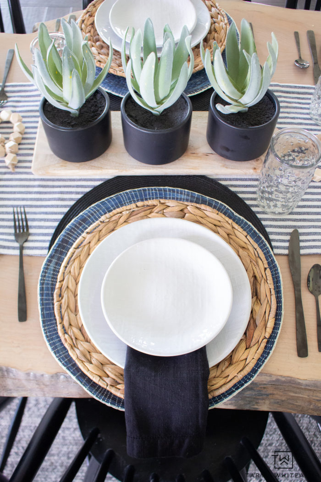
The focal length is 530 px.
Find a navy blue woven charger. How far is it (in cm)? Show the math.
Pixel: (125, 199)
Edges: (40, 299), (254, 214)
Size in pixels = √((254 - 40)² + (299 - 214)²) = 230 px
True size ≈ 37.5 cm
Depth = focal length × true size / size in pixels = 530 × 37.5 / 230 = 86.4 cm
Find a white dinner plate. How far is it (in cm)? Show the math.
Pixel: (150, 232)
Edges: (79, 283), (248, 284)
Size in pixels = √((248 - 79)² + (284 - 283)²) = 169 px
True size ≈ 25.8 cm
Depth = focal length × true size / size in pixels = 530 × 25.8 / 169 = 80.9 cm
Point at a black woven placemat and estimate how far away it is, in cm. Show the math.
Pixel: (162, 181)
Edges: (68, 210), (239, 196)
Size in pixels = √((239 - 68)² + (210 - 196)²) = 172 px
True size ≈ 29.9 cm
Depth = focal length × true size / size in pixels = 530 × 29.9 / 172 = 92.1 cm
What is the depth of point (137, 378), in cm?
74.4
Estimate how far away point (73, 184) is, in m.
0.988
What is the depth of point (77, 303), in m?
0.814
